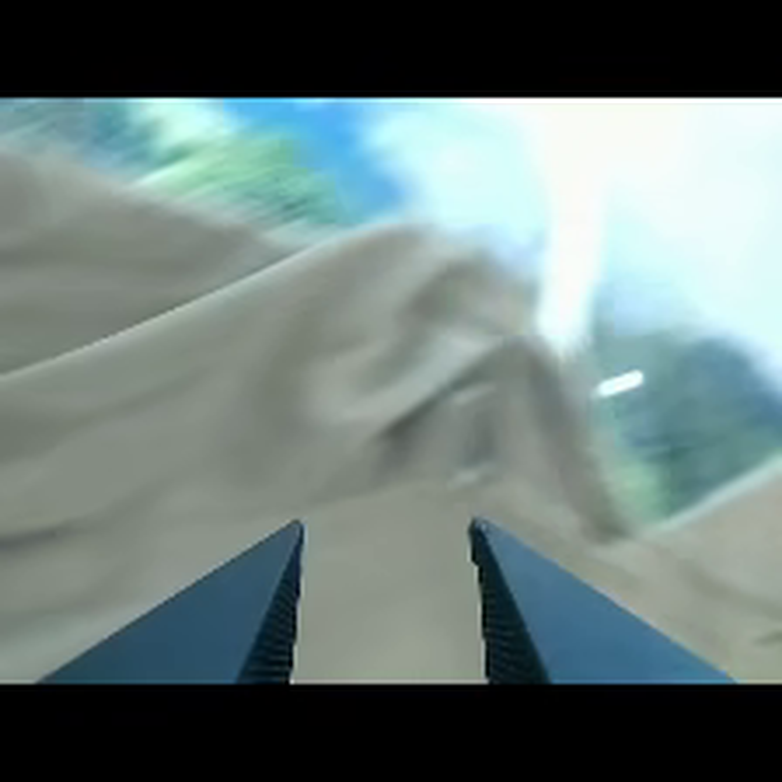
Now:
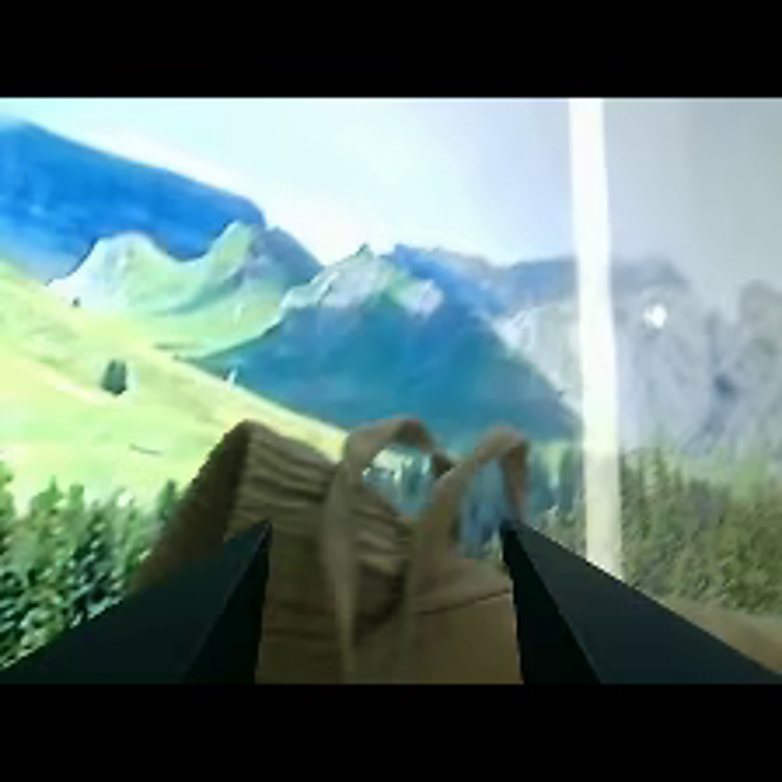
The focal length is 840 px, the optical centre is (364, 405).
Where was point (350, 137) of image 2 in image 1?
out of view
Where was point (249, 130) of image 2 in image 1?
out of view
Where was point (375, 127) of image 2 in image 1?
out of view
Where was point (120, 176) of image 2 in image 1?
out of view
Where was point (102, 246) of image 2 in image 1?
out of view
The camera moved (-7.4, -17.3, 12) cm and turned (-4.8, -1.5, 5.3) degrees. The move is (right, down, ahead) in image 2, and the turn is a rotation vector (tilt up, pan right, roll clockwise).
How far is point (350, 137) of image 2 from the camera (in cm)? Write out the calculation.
Match in image 1: out of view, so can't triangulate
Depth ≈ 36.2 cm
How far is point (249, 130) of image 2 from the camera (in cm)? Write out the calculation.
Match in image 1: out of view, so can't triangulate
Depth ≈ 33.7 cm
